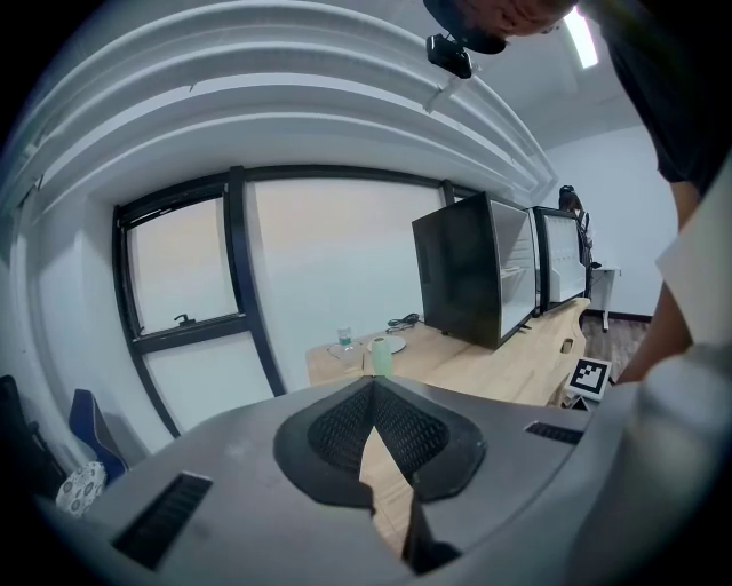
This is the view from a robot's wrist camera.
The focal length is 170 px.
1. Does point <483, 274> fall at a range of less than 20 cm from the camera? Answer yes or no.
No.
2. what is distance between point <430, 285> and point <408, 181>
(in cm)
Estimated: 104.8 cm.
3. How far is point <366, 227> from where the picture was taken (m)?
The depth is 1.146 m.
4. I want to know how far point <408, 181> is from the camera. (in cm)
Approximately 125.0 cm.
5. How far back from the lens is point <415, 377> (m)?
About 0.447 m from the camera.
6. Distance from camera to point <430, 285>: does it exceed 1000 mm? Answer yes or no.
No.
